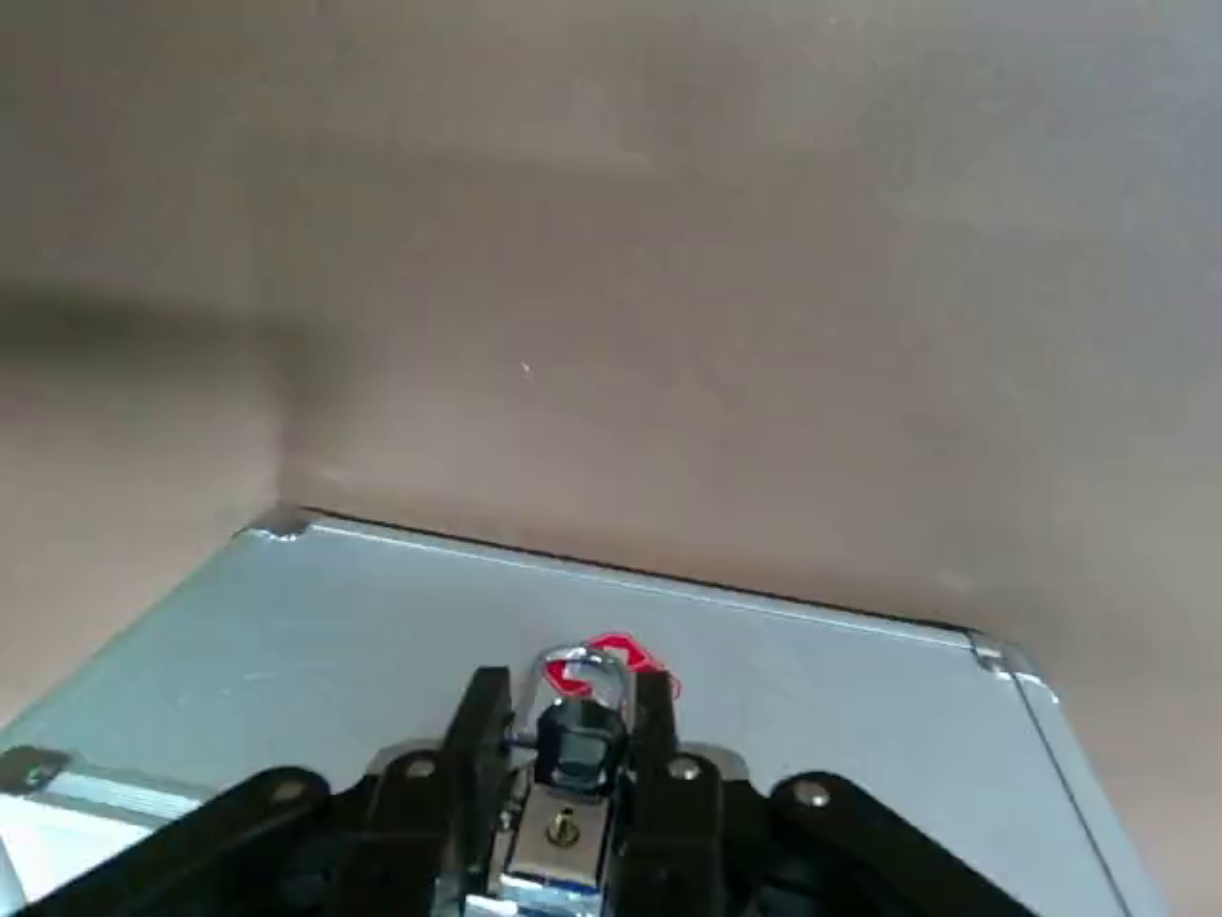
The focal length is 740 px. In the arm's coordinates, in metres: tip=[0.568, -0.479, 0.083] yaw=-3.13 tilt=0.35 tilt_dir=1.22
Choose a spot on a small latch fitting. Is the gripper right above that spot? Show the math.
Small latch fitting: pixel (579, 726)
Going straight down, the gripper lands at: (575, 709)
Gap right in the image ≈ 0.004 m
Gap up in the image ≈ 0.015 m, ignoring height (the point only appears below the landing spot because of the viewpoint)
Image right, in the arm's axes = (cos(yaw), sin(yaw)) = (cos(-3.13), sin(-3.13)) = (-1.000, -0.012)
Image up, in the arm's axes = (-sin(yaw), cos(yaw)) = (0.012, -1.000)
Move = gap right × image right + gap up × image up = 0.004 × (-1.000, -0.012) + 0.015 × (0.012, -1.000) = (-0.004, -0.015) m
Target = tip + move = (0.568, -0.479) + (-0.004, -0.015) = (0.564, -0.494) m
Length of the move = √((-0.004)² + (-0.015)²) = 0.016 m
Lined up (within 0.02 m)? 0.016 < 0.02, so yes
